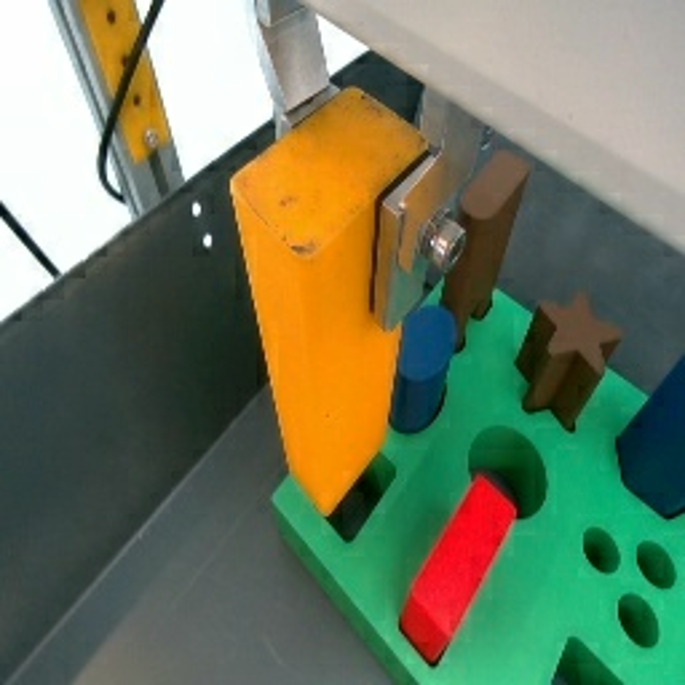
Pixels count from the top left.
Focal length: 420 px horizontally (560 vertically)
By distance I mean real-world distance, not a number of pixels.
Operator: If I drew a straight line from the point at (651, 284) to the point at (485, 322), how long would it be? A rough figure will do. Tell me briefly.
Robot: Approximately 5 in.
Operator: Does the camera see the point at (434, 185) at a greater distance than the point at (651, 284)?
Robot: no
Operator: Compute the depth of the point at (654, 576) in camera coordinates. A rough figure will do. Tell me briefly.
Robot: 11 in.
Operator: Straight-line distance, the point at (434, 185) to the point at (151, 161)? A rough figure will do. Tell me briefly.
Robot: Best guess: 10 in.
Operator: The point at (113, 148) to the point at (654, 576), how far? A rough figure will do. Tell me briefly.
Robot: They're about 17 in apart.
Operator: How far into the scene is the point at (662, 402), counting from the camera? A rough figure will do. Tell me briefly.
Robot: It's 10 in away.
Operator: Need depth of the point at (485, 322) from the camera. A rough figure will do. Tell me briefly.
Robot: About 14 in.
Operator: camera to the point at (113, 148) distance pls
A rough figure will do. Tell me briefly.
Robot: I'd estimate 12 in.
